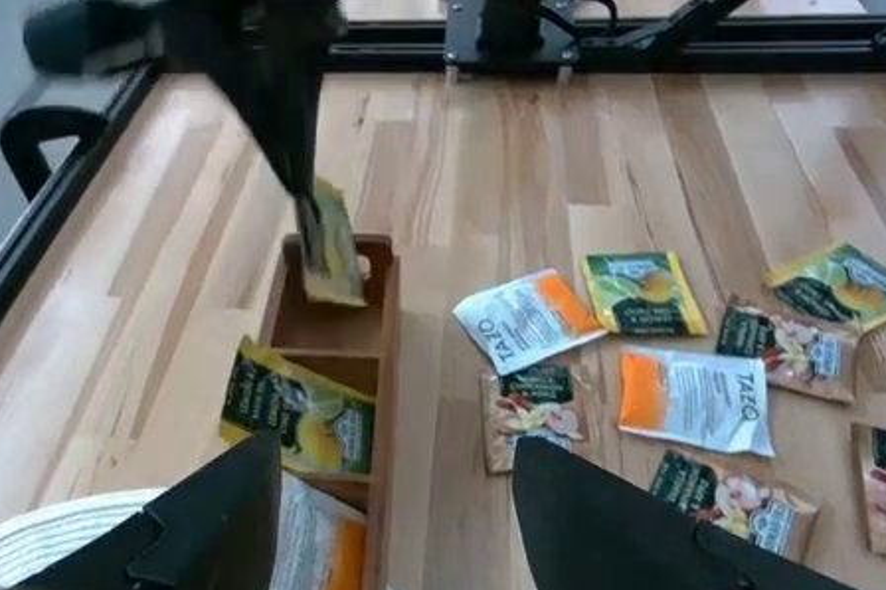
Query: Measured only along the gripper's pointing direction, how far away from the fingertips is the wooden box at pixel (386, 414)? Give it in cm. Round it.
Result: 22 cm.
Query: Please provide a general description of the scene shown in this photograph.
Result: A black robotic gripper holds a yellow and green packet over a divided wooden box on a wood-grain table. Other packets already lie in the box, while several more in white and orange, yellow and green, and brown are scattered to its right. The dark jaws of another gripper are visible at the bottom edge of the view.
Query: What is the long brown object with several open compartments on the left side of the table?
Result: A divided wooden box
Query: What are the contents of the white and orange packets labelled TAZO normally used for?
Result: Brewing tea
